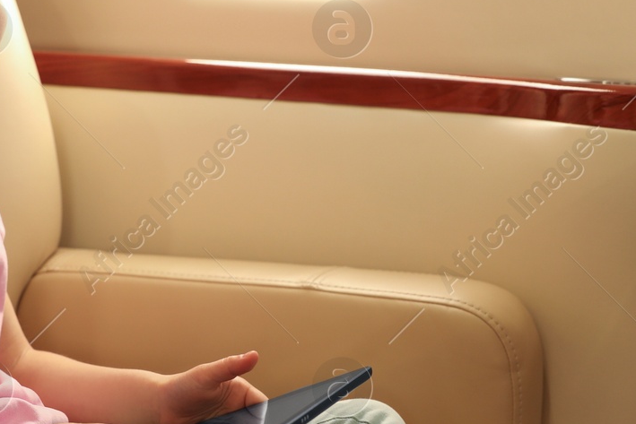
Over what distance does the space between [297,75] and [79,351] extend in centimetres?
45

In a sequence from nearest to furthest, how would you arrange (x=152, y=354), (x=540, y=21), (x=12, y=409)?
(x=12, y=409) < (x=152, y=354) < (x=540, y=21)

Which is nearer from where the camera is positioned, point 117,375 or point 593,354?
point 117,375

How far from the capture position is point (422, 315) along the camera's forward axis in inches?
42.0

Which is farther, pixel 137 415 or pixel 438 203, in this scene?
pixel 438 203

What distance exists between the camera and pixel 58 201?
1.24 metres

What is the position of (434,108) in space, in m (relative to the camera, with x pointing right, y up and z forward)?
(0.14, 0.13, 1.23)

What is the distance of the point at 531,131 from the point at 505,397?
332 mm

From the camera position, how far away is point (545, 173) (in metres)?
1.19

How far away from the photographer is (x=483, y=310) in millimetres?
1067

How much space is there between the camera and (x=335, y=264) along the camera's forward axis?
1.23 meters

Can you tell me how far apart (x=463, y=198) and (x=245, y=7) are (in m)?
0.50

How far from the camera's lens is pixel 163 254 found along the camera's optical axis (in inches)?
50.1

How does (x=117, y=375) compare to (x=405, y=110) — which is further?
(x=405, y=110)

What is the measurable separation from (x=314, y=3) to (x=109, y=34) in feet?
1.13

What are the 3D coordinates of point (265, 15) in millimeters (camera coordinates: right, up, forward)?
(-83, 303, 1477)

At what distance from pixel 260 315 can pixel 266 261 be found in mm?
158

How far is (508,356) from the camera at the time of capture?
3.49ft

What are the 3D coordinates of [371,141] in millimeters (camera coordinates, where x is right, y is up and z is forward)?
(65, 89, 1225)

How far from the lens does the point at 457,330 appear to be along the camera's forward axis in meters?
1.06

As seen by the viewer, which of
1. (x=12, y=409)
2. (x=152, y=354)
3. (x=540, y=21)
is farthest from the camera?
(x=540, y=21)

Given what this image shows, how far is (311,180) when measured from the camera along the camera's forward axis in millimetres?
1230

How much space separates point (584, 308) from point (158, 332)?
0.50m
